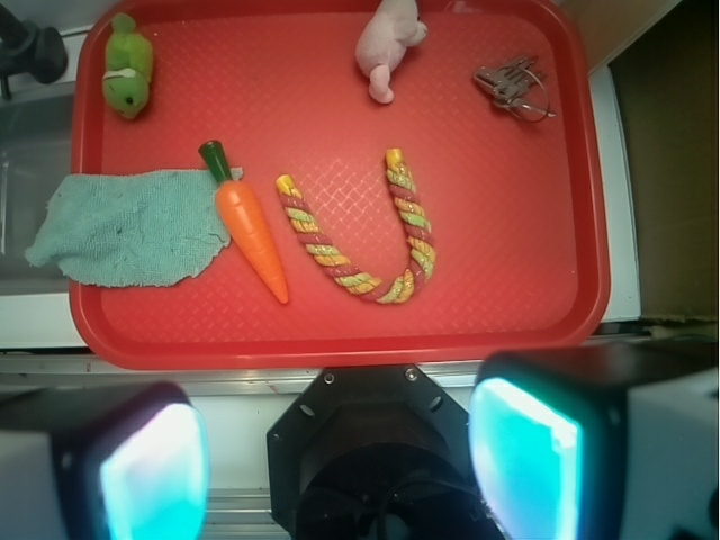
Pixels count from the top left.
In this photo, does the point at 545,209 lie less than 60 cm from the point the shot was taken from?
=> yes
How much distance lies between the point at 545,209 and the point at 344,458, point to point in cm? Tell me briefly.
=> About 23.9 cm apart.
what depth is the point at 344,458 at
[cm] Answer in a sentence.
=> It's 19.9 cm away.
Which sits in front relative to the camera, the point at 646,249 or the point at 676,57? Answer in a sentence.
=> Pretty sure it's the point at 676,57.
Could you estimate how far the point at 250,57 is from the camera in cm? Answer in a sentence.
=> I'd say 28.7 cm.
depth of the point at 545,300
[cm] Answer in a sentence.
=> That's 28.6 cm.
